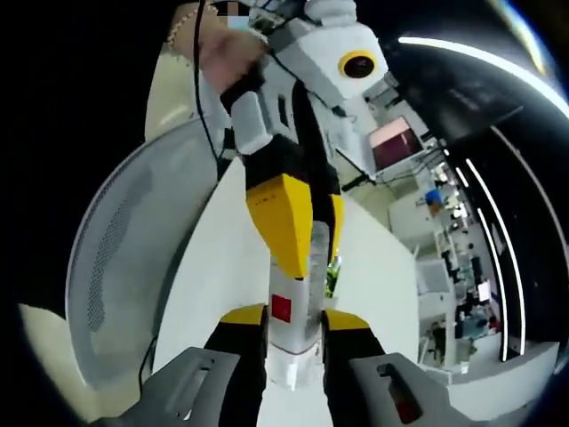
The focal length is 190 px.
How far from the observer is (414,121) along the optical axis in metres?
3.065

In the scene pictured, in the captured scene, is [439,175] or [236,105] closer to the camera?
[236,105]

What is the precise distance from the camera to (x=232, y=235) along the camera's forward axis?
384 millimetres

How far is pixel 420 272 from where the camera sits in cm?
154.3

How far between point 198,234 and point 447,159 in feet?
19.170

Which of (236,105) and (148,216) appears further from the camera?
(148,216)

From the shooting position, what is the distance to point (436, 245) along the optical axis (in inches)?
80.96

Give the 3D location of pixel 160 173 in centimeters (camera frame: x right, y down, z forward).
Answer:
(-20.8, -7.4, 22.8)

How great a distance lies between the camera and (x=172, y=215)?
0.298 metres

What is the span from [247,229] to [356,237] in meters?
0.429

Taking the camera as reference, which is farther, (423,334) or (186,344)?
(423,334)

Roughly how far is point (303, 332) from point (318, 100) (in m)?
0.170

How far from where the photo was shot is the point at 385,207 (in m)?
3.063

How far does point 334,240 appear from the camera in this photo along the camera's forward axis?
0.424 ft

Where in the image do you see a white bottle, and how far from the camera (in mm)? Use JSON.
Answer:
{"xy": [292, 322], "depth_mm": 100}

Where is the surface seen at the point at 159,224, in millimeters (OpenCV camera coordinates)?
(-247, 5, 277)

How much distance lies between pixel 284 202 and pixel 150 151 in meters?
0.228

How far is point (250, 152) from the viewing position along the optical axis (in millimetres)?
91
